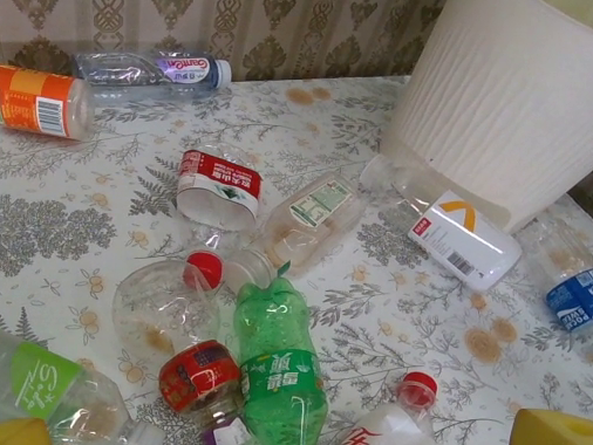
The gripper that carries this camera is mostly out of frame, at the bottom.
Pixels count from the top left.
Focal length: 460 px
### Tell me the along-axis distance from the gripper's tips to the orange bottle @ (31, 101). Answer in m. Round it. Reply in plain English.
I'd say 0.38 m.

### Could you tell me the side and height adjustment to line the gripper up with the orange bottle @ (31, 101), in m? Round it. Reply in plain English.
I'd say 0.22 m to the left and 0.03 m up.

### In this picture, how far from the camera is the green bottle @ (284, 382), in m? Round it. Reply in plain English.
Maybe 0.31 m.

### Fingertips to the cream bin @ (523, 95): how far, in m? Round it. Reply in plain English.
0.44 m, roughly.

